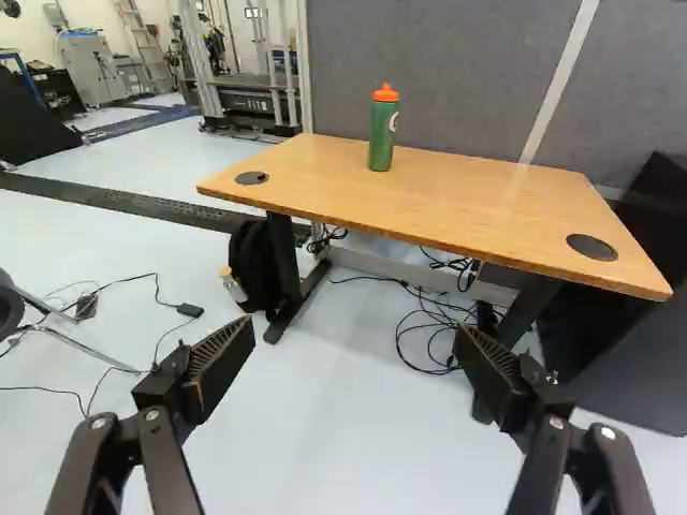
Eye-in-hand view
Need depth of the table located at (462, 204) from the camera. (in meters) 0.643
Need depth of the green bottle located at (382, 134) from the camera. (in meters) 0.719
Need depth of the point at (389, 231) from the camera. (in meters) 0.550
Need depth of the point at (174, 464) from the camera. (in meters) 0.086
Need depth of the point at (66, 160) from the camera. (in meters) 2.662
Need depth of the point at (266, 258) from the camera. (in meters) 1.094
